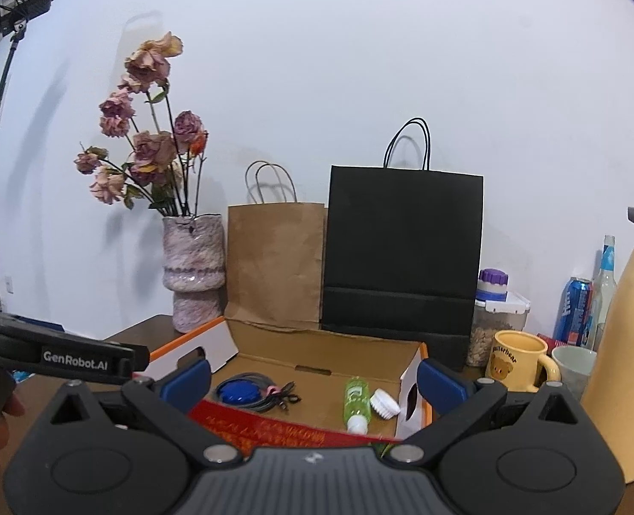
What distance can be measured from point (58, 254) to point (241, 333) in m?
0.87

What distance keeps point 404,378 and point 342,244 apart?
0.760 feet

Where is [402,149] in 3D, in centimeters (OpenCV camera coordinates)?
(16.5, -21.3, 57.9)

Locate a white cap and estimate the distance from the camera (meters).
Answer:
(385, 403), 0.351 meters

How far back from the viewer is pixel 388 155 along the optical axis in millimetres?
572

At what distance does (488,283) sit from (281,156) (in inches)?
18.34

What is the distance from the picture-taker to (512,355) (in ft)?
1.27

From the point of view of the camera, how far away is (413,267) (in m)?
0.49

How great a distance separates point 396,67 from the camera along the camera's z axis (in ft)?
1.82

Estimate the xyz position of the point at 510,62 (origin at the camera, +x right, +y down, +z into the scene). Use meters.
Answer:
(0.411, -0.432, 0.494)

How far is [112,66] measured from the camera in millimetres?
711

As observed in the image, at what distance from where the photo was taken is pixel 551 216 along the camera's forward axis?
20.48 inches

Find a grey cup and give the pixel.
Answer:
[573, 364]

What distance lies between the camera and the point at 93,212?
78.0cm

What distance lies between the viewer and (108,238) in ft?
2.54

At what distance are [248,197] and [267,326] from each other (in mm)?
297

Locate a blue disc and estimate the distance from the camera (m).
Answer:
(238, 392), 0.376 m

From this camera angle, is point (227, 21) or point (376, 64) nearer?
point (376, 64)

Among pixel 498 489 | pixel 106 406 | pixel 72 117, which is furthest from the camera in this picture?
pixel 72 117

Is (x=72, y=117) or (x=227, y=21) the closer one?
(x=227, y=21)

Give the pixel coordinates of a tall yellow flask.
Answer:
(626, 336)

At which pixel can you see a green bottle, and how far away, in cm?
(357, 400), 34.6 cm
